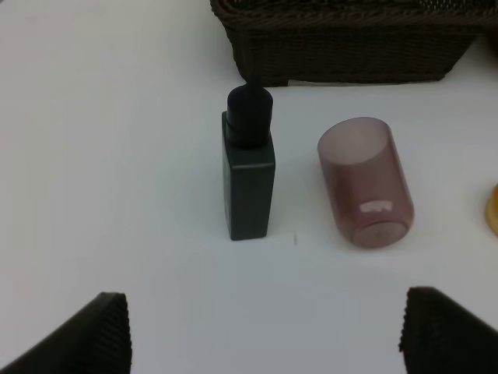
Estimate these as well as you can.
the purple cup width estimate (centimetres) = 6.5
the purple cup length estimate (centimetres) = 11.3
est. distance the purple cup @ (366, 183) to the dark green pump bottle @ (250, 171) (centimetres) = 11.4
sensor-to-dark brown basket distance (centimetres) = 48.2
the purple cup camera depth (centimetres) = 38.7
